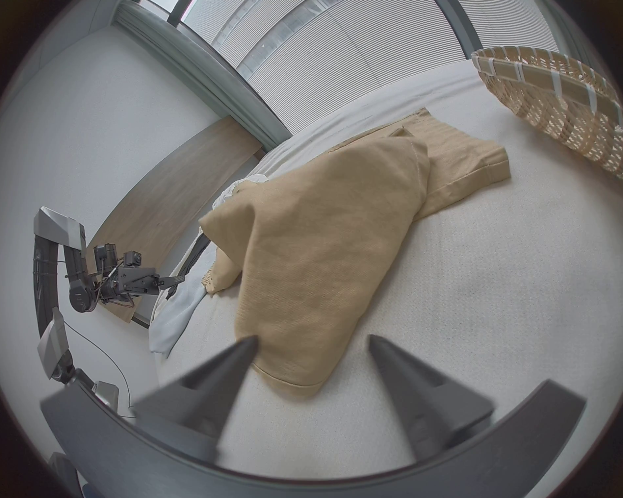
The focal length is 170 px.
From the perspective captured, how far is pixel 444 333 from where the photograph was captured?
6.9 cm

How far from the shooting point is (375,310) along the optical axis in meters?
0.104

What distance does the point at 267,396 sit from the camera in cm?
10.8

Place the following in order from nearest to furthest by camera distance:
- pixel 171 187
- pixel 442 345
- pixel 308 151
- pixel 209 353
pixel 442 345, pixel 209 353, pixel 308 151, pixel 171 187

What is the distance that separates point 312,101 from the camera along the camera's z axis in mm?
945

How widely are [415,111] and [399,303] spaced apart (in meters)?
0.343

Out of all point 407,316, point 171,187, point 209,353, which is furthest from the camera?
point 171,187

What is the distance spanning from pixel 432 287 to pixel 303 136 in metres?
0.913

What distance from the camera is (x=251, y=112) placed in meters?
1.006

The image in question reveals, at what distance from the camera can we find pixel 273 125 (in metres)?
1.097

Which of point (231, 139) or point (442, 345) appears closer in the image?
point (442, 345)

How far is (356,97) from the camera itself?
83.9 cm

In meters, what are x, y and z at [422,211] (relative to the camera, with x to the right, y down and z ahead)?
(0.086, -0.029, 0.117)

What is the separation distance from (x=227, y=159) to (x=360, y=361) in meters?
1.332

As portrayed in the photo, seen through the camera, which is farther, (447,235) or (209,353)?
(209,353)

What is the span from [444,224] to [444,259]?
2.9 cm

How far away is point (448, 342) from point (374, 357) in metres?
0.041

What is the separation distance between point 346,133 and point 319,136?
0.175 metres

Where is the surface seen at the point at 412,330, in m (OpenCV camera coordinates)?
(0.057, 0.046, 0.082)

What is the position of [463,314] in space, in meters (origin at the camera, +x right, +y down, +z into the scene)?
(0.080, 0.035, 0.067)

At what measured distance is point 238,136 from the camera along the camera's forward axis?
43.79 inches

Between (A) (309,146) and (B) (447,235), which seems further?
(A) (309,146)

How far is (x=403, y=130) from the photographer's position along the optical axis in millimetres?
193
